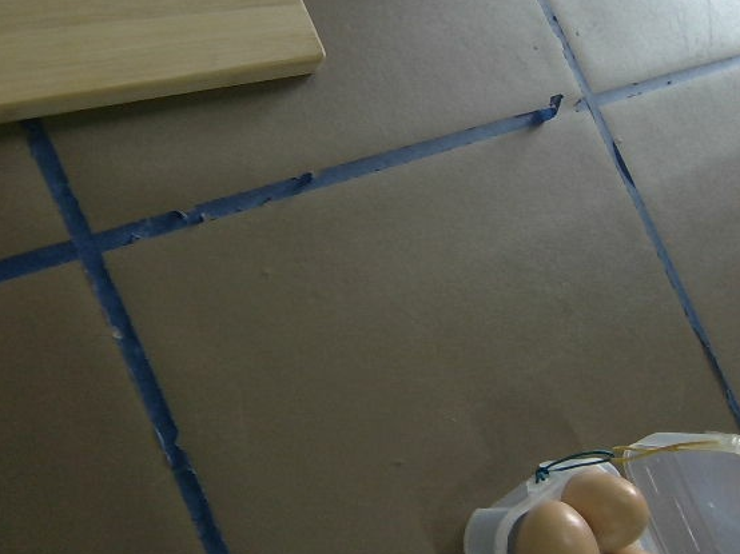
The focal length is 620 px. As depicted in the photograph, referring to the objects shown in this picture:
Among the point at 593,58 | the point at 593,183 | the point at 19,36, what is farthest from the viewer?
the point at 593,58

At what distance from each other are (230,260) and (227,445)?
0.310 feet

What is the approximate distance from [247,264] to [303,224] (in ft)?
0.14

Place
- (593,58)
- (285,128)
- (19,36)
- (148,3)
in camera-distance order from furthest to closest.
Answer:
1. (593,58)
2. (285,128)
3. (148,3)
4. (19,36)

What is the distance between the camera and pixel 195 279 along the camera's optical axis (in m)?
0.32

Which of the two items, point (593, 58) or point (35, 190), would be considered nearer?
point (35, 190)

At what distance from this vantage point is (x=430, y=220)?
1.303 ft

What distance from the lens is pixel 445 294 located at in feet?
1.27

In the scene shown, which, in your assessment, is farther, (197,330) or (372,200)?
(372,200)

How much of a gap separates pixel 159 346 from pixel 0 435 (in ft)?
0.25

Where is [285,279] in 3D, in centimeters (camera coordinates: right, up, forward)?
(-4.7, -0.1, 34.1)

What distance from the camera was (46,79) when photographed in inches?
11.47

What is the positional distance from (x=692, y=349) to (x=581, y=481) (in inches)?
7.85

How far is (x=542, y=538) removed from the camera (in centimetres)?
32.1

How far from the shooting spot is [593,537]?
326 millimetres

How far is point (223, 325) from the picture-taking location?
1.045ft

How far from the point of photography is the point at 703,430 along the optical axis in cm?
46.8

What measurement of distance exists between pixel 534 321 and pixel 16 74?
32.9 cm

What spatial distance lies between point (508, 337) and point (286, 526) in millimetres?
183

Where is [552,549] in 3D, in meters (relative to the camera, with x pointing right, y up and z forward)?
(0.092, -0.138, 0.317)

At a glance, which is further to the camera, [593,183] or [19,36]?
[593,183]

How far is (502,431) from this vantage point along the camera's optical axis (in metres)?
0.38

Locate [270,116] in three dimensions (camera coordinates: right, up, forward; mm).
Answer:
(-58, 93, 360)
